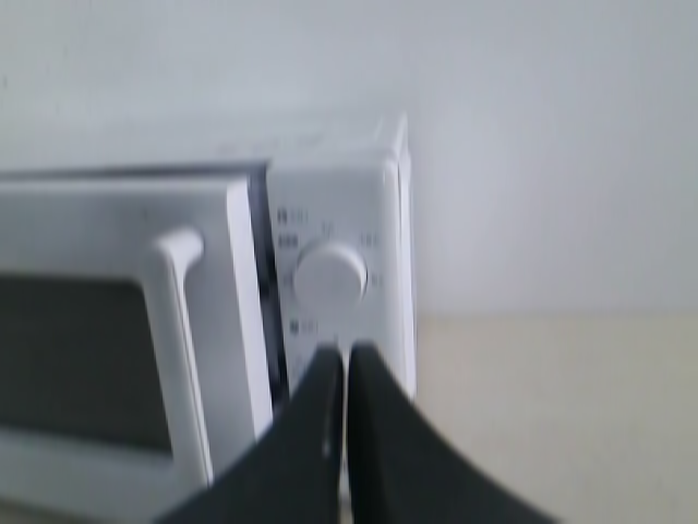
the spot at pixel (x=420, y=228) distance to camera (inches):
26
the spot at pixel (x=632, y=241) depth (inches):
24
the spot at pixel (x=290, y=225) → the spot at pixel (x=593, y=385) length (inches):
14
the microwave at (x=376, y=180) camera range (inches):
13
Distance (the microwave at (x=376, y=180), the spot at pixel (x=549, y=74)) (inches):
14
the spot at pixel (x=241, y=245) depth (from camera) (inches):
13
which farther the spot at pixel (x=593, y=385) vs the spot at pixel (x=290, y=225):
spot at pixel (x=593, y=385)
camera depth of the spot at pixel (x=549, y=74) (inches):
22
